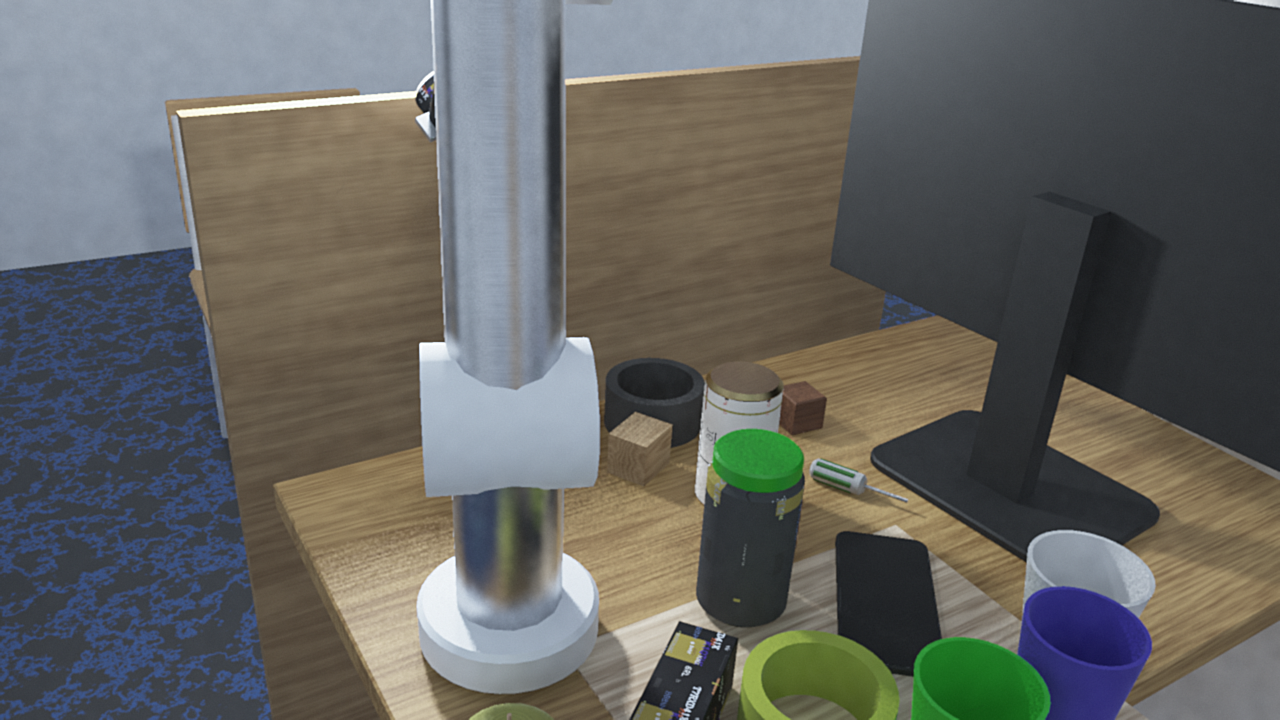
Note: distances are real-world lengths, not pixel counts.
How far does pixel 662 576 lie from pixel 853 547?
0.162 m

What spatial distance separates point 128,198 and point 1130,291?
11.509 ft

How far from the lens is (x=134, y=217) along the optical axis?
11.756 ft

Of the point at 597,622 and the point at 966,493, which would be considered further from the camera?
the point at 966,493

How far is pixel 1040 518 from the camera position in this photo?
2.966 feet

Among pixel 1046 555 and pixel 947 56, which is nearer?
pixel 1046 555

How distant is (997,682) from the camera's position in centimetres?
63.8

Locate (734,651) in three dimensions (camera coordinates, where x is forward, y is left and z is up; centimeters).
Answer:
(69.3, -6.3, -19.5)

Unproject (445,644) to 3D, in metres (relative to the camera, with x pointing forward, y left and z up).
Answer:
(0.696, 0.131, -0.192)

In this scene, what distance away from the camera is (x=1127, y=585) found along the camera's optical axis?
28.94 inches

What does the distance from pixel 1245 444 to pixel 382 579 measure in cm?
66.2

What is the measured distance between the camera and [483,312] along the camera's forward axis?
2.004 ft

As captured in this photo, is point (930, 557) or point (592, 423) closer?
point (592, 423)

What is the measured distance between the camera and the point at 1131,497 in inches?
37.03

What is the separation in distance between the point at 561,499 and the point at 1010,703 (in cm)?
30.9

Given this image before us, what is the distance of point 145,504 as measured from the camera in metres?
2.359

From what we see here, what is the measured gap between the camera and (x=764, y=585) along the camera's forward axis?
74.9cm
